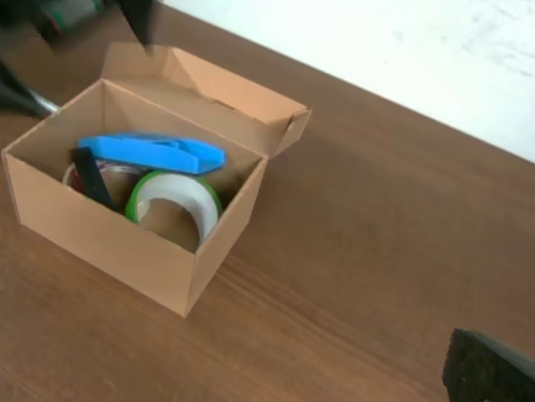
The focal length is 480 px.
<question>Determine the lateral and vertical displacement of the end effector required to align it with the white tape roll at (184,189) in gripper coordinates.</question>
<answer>4.0 centimeters to the left, 12.9 centimeters down</answer>
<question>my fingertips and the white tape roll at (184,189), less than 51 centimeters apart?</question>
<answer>Yep</answer>
